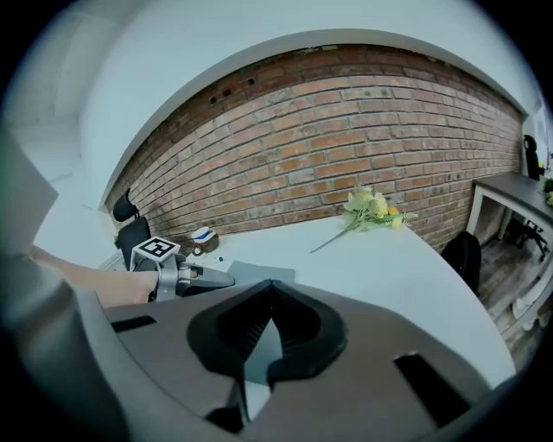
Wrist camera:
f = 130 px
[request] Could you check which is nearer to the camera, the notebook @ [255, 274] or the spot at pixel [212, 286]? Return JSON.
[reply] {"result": "spot at pixel [212, 286]"}
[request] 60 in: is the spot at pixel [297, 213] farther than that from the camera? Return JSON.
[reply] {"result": false}
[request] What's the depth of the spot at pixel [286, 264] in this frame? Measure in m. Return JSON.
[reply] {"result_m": 0.321}
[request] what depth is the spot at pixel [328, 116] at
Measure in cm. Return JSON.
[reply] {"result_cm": 41.7}
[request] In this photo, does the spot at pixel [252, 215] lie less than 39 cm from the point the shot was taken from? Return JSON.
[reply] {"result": false}
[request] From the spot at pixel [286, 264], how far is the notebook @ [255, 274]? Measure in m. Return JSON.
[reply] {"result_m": 0.084}
